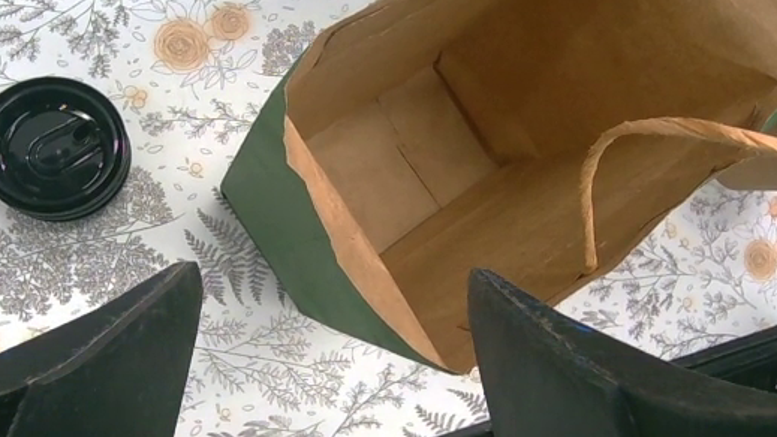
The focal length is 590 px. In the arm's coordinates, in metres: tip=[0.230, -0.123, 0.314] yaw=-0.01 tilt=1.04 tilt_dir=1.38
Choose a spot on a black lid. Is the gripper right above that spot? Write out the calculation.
Black lid: pixel (51, 144)
Going straight down, the gripper lands at: (222, 284)
Error right in the image ~ -0.116 m
Error up in the image ~ 0.089 m
Image right, in the arm's axes = (cos(yaw), sin(yaw)) = (cos(-0.01), sin(-0.01)) = (1.000, -0.010)
Image up, in the arm's axes = (-sin(yaw), cos(yaw)) = (0.010, 1.000)
Move = error right * image right + error up * image up = -0.116 * (1.000, -0.010) + 0.089 * (0.010, 1.000) = (-0.115, 0.090) m
Target = tip + move = (0.230, -0.123) + (-0.115, 0.090) = (0.115, -0.033) m
Distance to move = sqrt((-0.115)**2 + 0.090**2) = 0.146 m
Lined up (within 0.02 m)? 0.146 >= 0.02, so no
